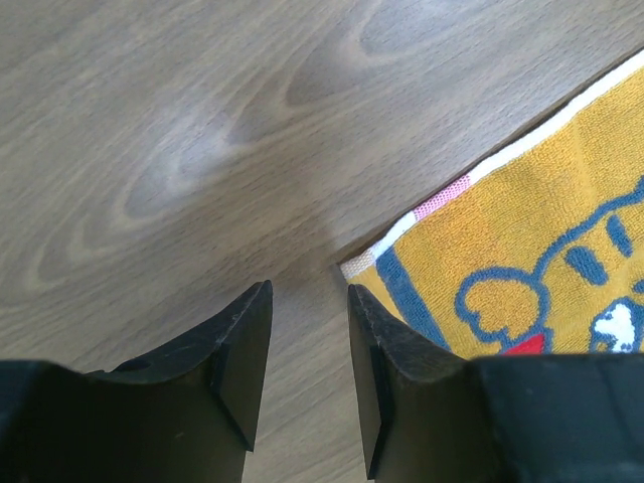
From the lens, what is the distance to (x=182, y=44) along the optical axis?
0.143 meters

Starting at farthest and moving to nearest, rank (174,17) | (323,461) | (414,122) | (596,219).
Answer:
1. (323,461)
2. (596,219)
3. (414,122)
4. (174,17)

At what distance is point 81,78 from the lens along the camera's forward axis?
0.141m

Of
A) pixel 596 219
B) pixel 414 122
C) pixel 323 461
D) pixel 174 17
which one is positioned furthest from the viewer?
pixel 323 461

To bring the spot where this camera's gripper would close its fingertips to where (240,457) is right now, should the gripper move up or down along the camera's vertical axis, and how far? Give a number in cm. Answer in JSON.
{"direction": "down", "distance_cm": 3.8}

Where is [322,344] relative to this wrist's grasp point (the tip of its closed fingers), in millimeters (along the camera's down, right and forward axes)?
(30, 5, 37)

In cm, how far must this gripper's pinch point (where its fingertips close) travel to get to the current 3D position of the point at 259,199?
4.4

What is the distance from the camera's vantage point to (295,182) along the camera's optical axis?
16.2 cm

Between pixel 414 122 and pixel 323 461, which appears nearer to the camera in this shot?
pixel 414 122

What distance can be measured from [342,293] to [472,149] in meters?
0.085

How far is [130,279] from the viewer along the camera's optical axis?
164 mm

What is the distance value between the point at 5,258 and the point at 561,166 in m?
0.239

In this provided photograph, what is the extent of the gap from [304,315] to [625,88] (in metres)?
0.174

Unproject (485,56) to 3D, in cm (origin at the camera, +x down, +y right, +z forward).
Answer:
(-7.8, 6.5, 15.9)

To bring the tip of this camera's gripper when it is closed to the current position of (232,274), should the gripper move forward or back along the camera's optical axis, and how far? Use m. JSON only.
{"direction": "forward", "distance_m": 0.021}

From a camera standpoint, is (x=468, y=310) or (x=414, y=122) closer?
(x=414, y=122)

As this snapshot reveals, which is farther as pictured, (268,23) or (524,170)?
(524,170)

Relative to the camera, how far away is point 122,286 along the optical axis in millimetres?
165

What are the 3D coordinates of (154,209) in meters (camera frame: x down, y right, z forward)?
(-0.015, -0.069, 0.158)

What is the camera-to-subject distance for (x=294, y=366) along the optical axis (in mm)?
188

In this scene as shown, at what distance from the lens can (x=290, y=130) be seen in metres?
0.157

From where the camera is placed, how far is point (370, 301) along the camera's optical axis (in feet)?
0.392

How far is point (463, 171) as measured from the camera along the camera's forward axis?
17.2cm

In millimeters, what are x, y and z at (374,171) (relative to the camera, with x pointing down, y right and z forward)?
(-32, 21, 166)

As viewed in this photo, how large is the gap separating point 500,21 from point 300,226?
11.5cm

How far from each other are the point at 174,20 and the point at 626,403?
0.537 feet

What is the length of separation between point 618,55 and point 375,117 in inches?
4.29
